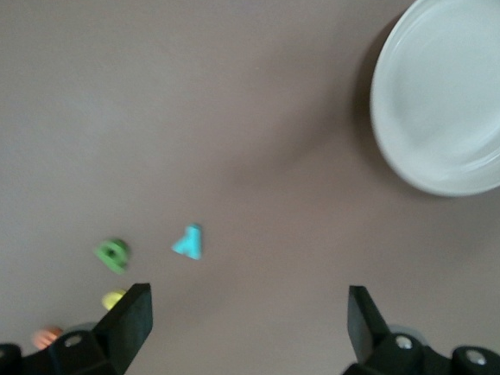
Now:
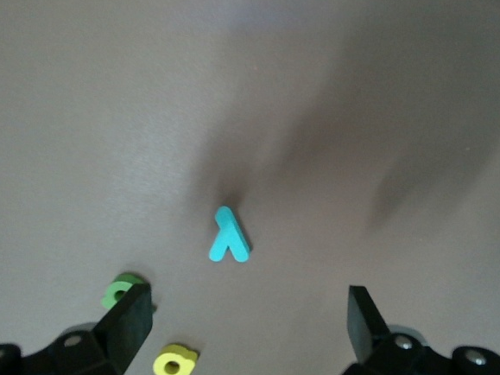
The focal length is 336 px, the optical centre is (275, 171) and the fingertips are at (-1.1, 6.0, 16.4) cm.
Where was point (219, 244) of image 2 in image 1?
[183, 244]
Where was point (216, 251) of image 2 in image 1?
[180, 247]
